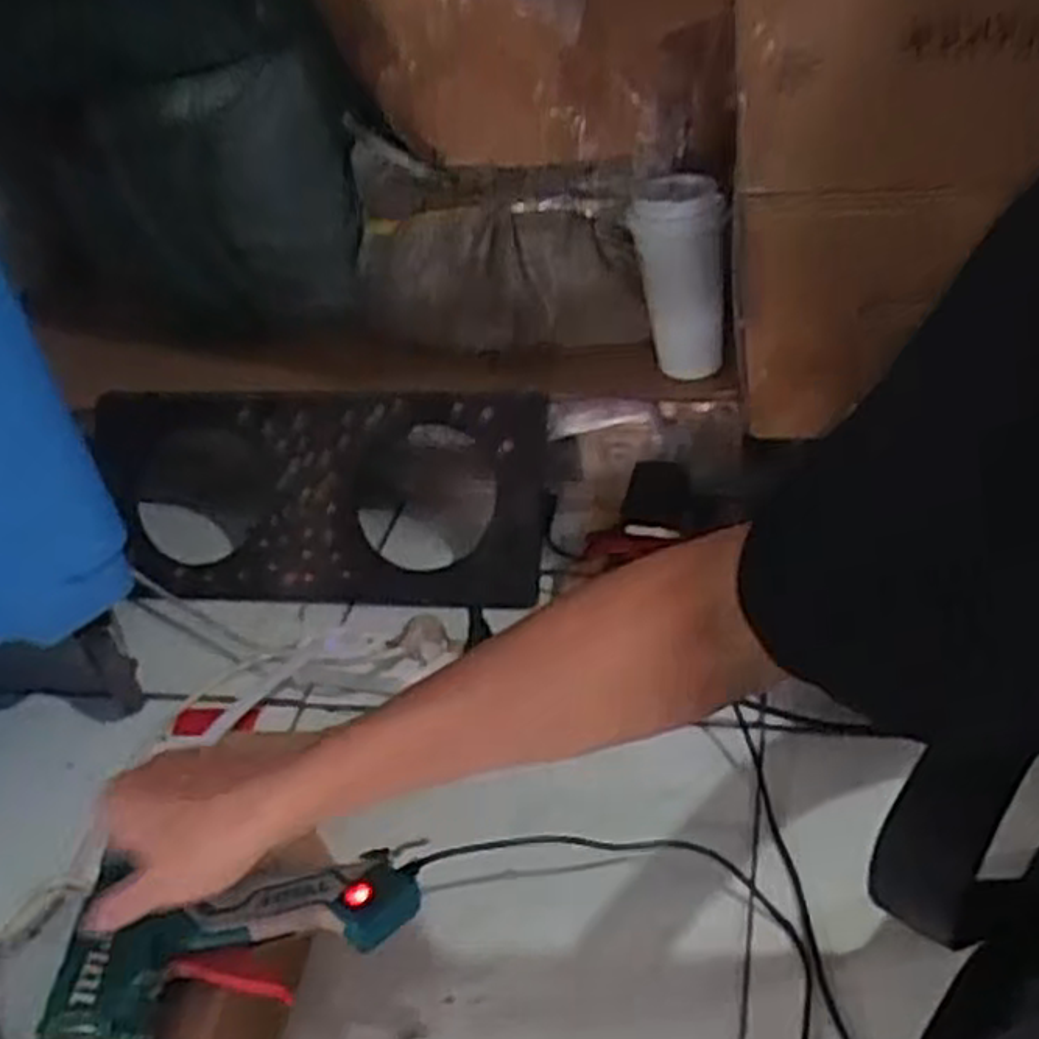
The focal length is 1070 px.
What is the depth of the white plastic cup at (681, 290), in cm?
102.5
